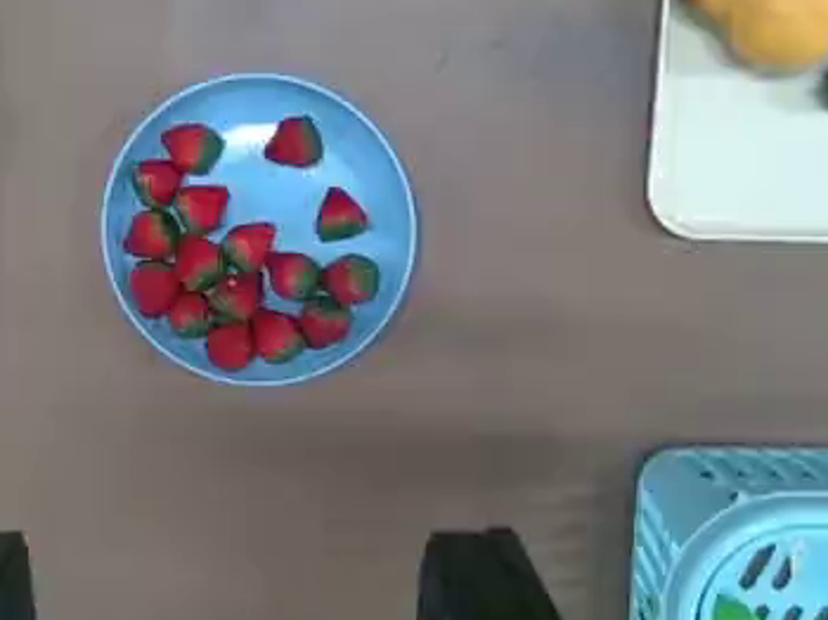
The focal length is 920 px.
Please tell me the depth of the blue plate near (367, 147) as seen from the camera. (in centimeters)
Roughly 57.3 centimeters from the viewpoint.
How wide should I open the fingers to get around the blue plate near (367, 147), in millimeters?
That'd be about 200 millimeters.
